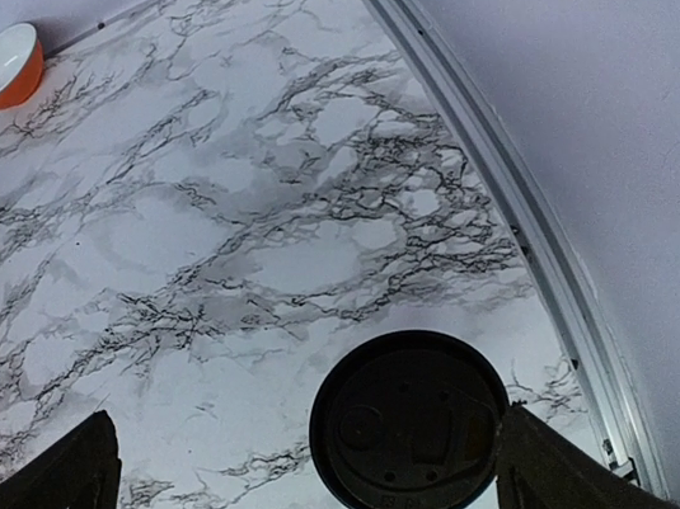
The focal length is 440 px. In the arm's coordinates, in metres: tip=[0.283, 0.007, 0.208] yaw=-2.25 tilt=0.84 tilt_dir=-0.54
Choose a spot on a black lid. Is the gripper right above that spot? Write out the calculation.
Black lid: pixel (408, 409)
Spot straight below the gripper: (337, 417)
Gap right in the picture ~ 0.029 m
Gap up in the picture ~ 0.003 m
Picture right, in the arm's axes = (cos(yaw), sin(yaw)) = (cos(-2.25), sin(-2.25)) = (-0.628, -0.778)
Picture up, in the arm's axes = (-sin(yaw), cos(yaw)) = (0.778, -0.628)
Move = gap right * picture right + gap up * picture up = 0.029 * (-0.628, -0.778) + 0.003 * (0.778, -0.628) = (-0.016, -0.024) m
Target = tip + move = (0.283, 0.007) + (-0.016, -0.024) = (0.267, -0.017) m
Length of the move = sqrt((-0.016)**2 + (-0.024)**2) = 0.029 m
Lined up (within 0.02 m)? 0.029 >= 0.02, so no
